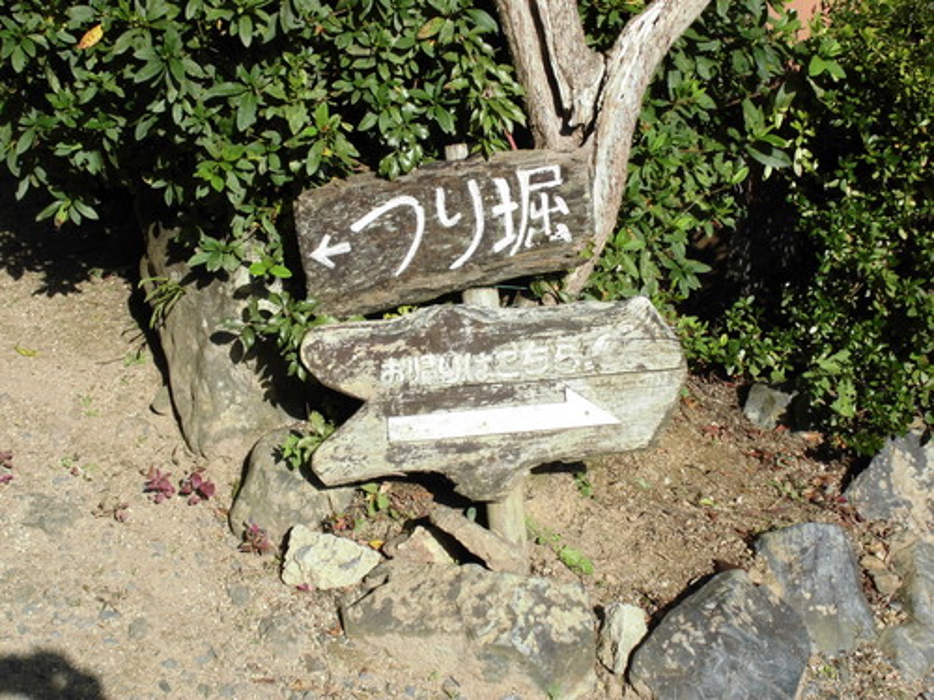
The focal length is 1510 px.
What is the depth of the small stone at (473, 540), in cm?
268.6
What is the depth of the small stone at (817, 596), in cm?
254.1
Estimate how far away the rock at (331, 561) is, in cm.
269.9
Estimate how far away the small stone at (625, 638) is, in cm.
246.7
